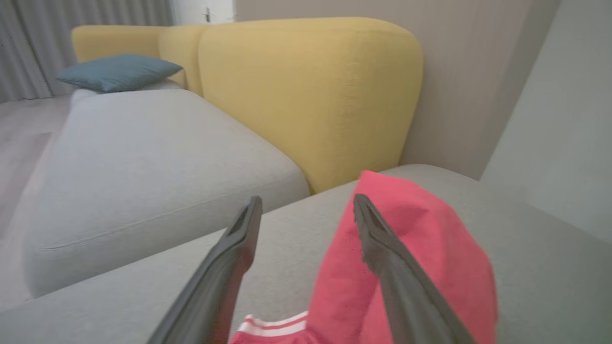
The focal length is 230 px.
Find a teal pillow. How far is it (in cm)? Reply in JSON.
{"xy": [124, 72], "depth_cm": 118.0}
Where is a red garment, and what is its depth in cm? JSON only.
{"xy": [343, 319], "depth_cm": 16.5}
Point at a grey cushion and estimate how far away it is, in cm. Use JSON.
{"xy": [160, 165], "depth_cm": 50.9}
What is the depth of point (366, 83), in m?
0.509
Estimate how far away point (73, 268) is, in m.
0.349
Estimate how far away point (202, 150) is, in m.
0.586
